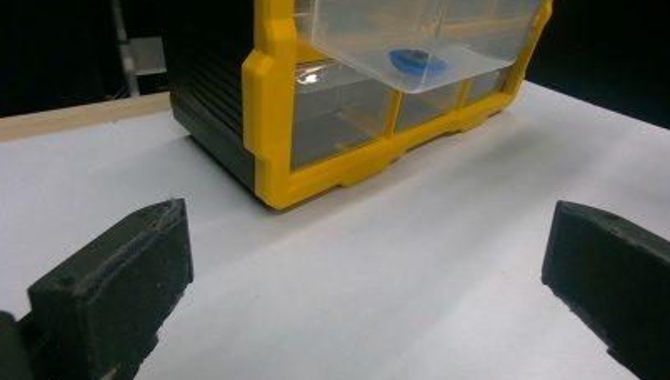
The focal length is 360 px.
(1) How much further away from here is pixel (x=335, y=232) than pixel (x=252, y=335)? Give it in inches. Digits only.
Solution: 2.7
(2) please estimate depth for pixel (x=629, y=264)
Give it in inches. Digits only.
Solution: 2.6
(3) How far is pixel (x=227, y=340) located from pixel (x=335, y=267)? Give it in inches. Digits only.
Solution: 3.1
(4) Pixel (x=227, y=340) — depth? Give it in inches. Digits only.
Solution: 7.3
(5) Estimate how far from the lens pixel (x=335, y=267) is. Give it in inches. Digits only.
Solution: 9.2
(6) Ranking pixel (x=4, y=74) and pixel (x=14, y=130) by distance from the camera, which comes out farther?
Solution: pixel (x=4, y=74)
